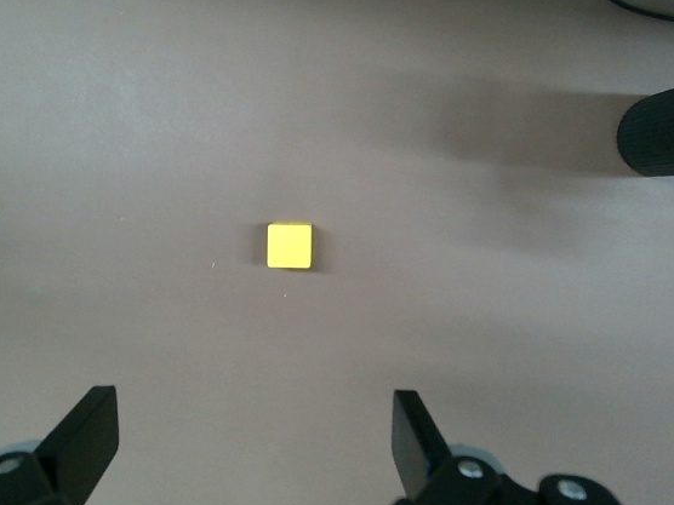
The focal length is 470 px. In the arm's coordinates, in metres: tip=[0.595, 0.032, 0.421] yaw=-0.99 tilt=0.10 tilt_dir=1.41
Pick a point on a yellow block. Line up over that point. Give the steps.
Yellow block: pixel (289, 247)
Spot straight below the gripper: (302, 266)
Error right in the picture ≈ -0.015 m
Error up in the picture ≈ 0.022 m
Picture right, in the arm's axes = (cos(yaw), sin(yaw)) = (cos(-0.99), sin(-0.99)) = (0.549, -0.836)
Picture up, in the arm's axes = (-sin(yaw), cos(yaw)) = (0.836, 0.549)
Move = error right × picture right + error up × picture up = -0.015 × (0.549, -0.836) + 0.022 × (0.836, 0.549) = (0.010, 0.025) m
Goal = tip + move = (0.595, 0.032) + (0.010, 0.025) = (0.605, 0.057) m
Length of the move = √(0.010² + 0.025²) = 0.027 m
Lined up already (within 0.02 m)? 0.027 ≥ 0.02, so no
